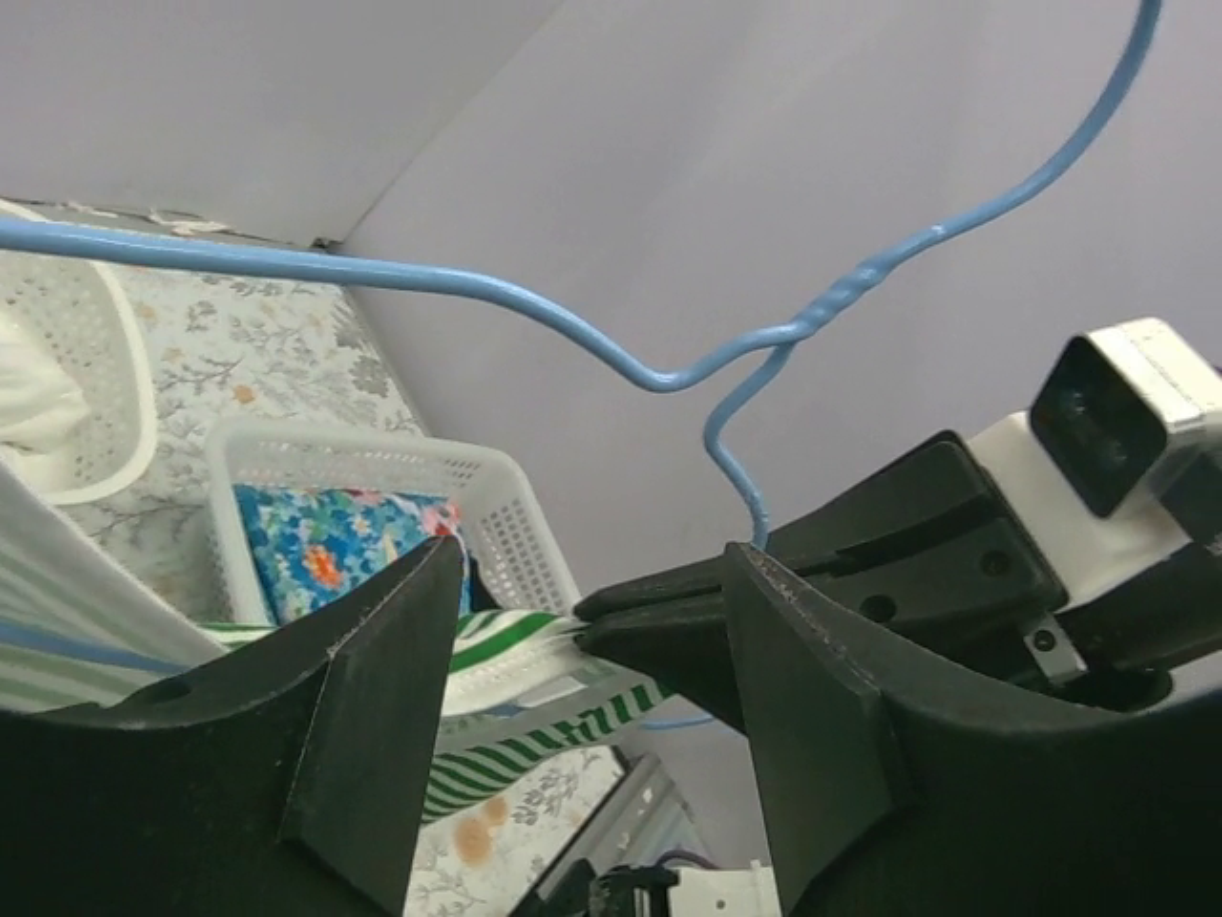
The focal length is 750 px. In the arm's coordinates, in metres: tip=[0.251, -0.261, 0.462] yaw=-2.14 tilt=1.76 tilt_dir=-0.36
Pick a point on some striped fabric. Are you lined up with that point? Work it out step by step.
Striped fabric: pixel (516, 736)
Spot straight below the gripper: below the picture
Offset right in the picture ~ 0.055 m
Offset up in the picture ~ 0.027 m
Picture right, in the arm's axes = (cos(yaw), sin(yaw)) = (cos(-2.14), sin(-2.14)) = (-0.539, -0.842)
Picture up, in the arm's axes = (-sin(yaw), cos(yaw)) = (0.842, -0.539)
Move = offset right * picture right + offset up * picture up = 0.055 * (-0.539, -0.842) + 0.027 * (0.842, -0.539) = (-0.007, -0.061) m
Goal = tip + move = (0.251, -0.261) + (-0.007, -0.061) = (0.244, -0.322) m
Distance to move = sqrt((-0.007)**2 + (-0.061)**2) = 0.061 m
Lined up (within 0.02 m)? 0.061 >= 0.02, so no
